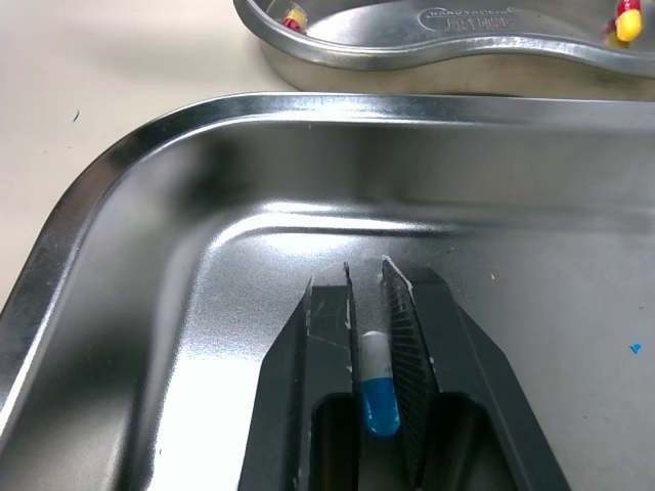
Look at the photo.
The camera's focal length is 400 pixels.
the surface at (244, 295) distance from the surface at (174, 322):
1.8 centimeters
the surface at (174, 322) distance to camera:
9.6 centimeters
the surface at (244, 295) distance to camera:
10.1 centimeters
